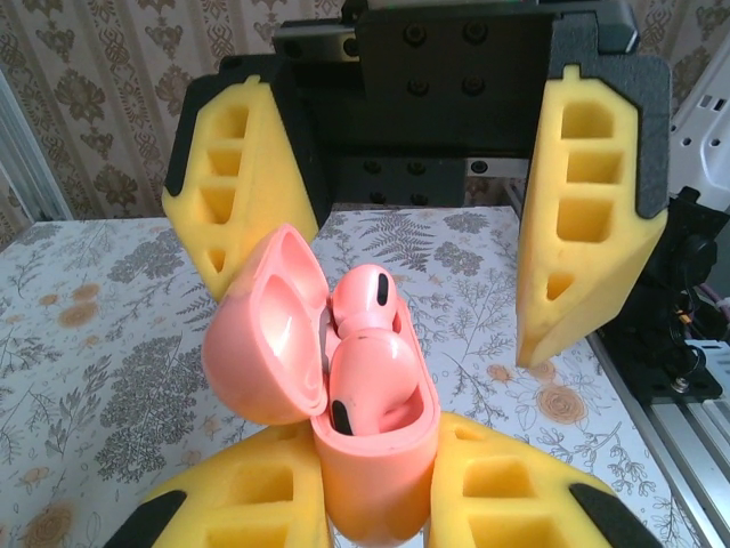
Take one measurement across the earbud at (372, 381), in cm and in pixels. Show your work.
Real size ≈ 1.5 cm
Opposite edges: (330, 381), (418, 381)
Size in the image = 418 − 330 = 88 px
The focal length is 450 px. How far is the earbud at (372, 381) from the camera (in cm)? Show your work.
Distance = focal length × real size / size in the image = 450 × 1.5 / 88 = 7.7 cm
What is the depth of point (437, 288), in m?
0.502
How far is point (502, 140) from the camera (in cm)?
14.1
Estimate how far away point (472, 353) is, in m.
0.422
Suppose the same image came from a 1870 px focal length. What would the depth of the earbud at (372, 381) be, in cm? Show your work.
Distance = focal length × real size / size in the image = 1870 × 1.5 / 88 = 31.9 cm
